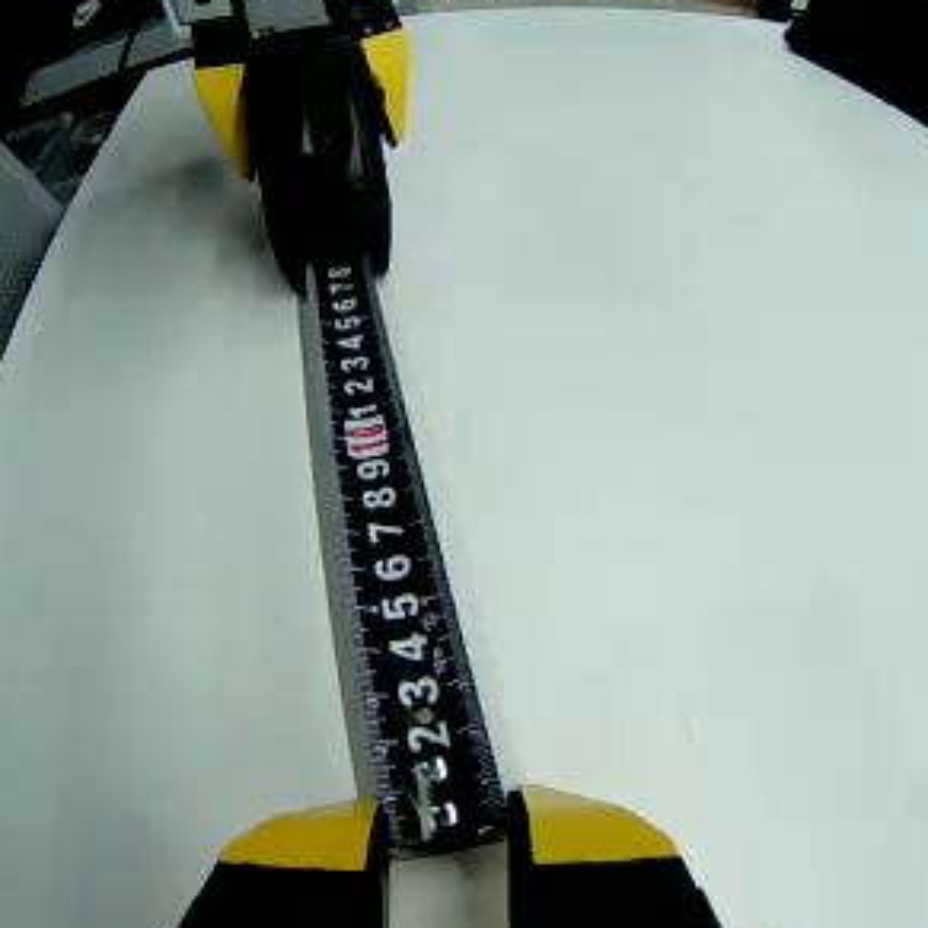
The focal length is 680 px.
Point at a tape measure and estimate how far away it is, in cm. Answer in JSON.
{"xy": [412, 687], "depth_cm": 13.3}
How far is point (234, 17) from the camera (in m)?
0.209
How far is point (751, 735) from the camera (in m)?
0.128
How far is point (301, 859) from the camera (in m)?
0.079
